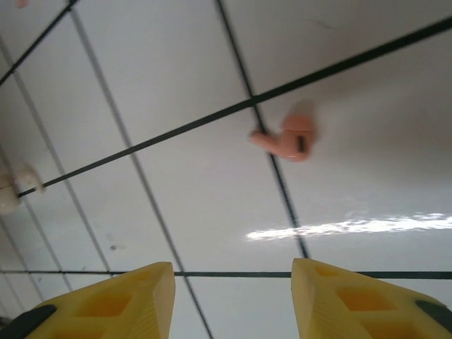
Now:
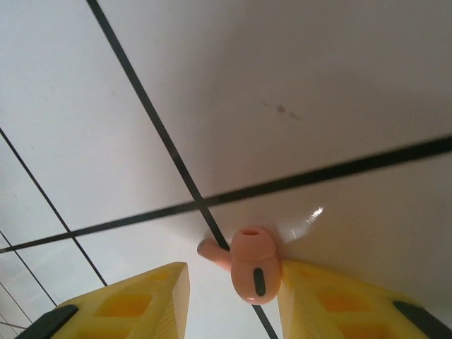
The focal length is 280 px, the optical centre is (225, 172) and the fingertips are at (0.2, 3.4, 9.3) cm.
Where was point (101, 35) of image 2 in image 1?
out of view
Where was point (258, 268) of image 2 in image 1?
[301, 135]
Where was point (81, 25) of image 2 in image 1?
out of view
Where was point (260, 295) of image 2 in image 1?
[300, 151]
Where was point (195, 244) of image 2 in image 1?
[243, 136]
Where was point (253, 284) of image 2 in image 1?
[296, 145]
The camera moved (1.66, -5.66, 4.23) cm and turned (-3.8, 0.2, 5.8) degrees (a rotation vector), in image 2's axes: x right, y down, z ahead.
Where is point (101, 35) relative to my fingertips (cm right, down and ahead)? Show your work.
Match in image 1: out of view, so can't triangulate
Estimated depth ≈ 8.4 cm
Right of the camera = (x - centre x) · depth / focal length = (101 - 225) · 8.4 / 280 = -3.7 cm
Down from the camera = (y - centre y) · depth / focal length = (35 - 172) · 8.4 / 280 = -4.1 cm
Offset = (right, down, depth) - fingertips = (-3.7, -4.1, 8.4) - (0.2, 3.4, 9.3) = (-3.9, -7.5, -0.9) cm
Between the fingers? no
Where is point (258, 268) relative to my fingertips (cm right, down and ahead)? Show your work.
Match in image 1: (301, 135)
Lens distortion: small
Corrected for the turn = (301, 135) rotated by (3.8, -0.2, -5.8) degrees = (296, 108)
Parallax in y = 108 - 268 = -160 px
Pixels from centre = 108 - 172 = -64 px
Depth = (focal length · move down - pixels from centre · move ahead) / parallax = (280 · (-5.66) - (-64) · 4.23) / (-160) = (-1584.8 - (-270.72)) / (-160) = -1314.08 / (-160) = 8.2 cm
Right of the camera = (x - centre x) · depth / focal length = (258 - 225) · 8.2 / 280 = 1.0 cm
Down from the camera = (y - centre y) · depth / focal length = (268 - 172) · 8.2 / 280 = 2.8 cm
Offset = (right, down, depth) - fingertips = (1.0, 2.8, 8.2) - (0.2, 3.4, 9.3) = (0.8, -0.6, -1.1) cm
Between the fingers? maybe
